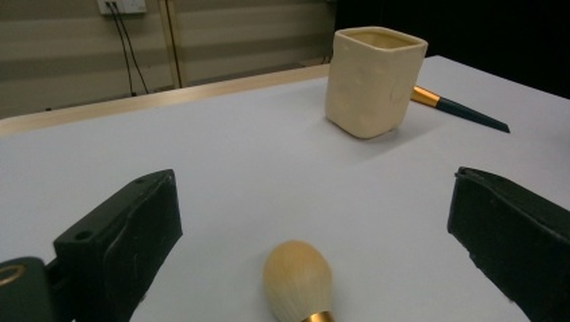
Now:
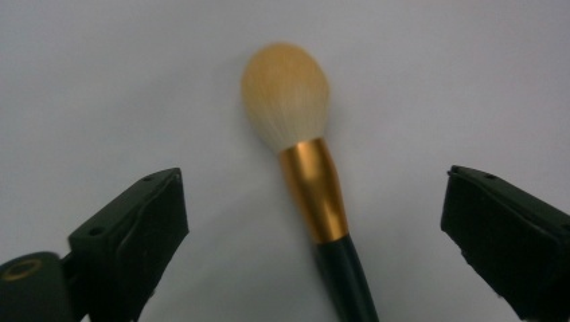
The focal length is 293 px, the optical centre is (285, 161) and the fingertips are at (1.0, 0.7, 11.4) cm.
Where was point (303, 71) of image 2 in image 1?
[310, 257]
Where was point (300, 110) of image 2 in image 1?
[310, 285]
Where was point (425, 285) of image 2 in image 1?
out of view
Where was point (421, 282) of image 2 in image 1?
out of view
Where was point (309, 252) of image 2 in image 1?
out of view
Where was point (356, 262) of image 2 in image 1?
out of view
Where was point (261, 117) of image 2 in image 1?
[278, 294]
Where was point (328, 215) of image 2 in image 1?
out of view
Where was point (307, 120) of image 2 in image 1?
[316, 294]
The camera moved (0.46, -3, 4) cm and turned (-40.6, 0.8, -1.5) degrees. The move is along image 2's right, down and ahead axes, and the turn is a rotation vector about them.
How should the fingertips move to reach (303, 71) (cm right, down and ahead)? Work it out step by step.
Match in image 1: (310, 257)
Lens distortion: small
Corrected for the turn = (310, 257) rotated by (40.6, -0.8, 1.5) degrees = (307, 41)
Shift in y = 41 - 71 = -30 px
Pixels from centre = 41 - 161 = -120 px
Depth = (focal length × move down - pixels from centre × move ahead) / shift = (293 × (-3) - (-120) × 4) / (-30) = (-879 - (-480)) / (-30) = -399 / (-30) = 13.3 cm
Right of the camera = (x - centre x) × depth / focal length = (303 - 285) × 13.3 / 293 = 0.8 cm
Down from the camera = (y - centre y) × depth / focal length = (71 - 161) × 13.3 / 293 = -4.1 cm
From the fingertips = (right, down, depth) - fingertips = (0.8, -4.1, 13.3) - (1.0, 0.7, 11.4) = (-0.2, -4.8, 1.9) cm
If I closed now, would that point be between the fingertips? no
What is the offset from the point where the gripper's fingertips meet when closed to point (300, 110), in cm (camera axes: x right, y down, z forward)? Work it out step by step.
Match in image 1: (310, 285)
Lens distortion: small
Corrected for the turn = (310, 285) rotated by (40.6, -0.8, 1.5) degrees = (305, 68)
Shift in y = 68 - 110 = -42 px
Pixels from centre = 68 - 161 = -93 px
Depth = (focal length × move down - pixels from centre × move ahead) / shift = (293 × (-3) - (-93) × 4) / (-42) = (-879 - (-372)) / (-42) = -507 / (-42) = 12.1 cm
Right of the camera = (x - centre x) × depth / focal length = (300 - 285) × 12.1 / 293 = 0.6 cm
Down from the camera = (y - centre y) × depth / focal length = (110 - 161) × 12.1 / 293 = -2.1 cm
From the fingertips = (right, down, depth) - fingertips = (0.6, -2.1, 12.1) - (1.0, 0.7, 11.4) = (-0.4, -2.8, 0.7) cm
If I closed now, would that point be between the fingertips? no
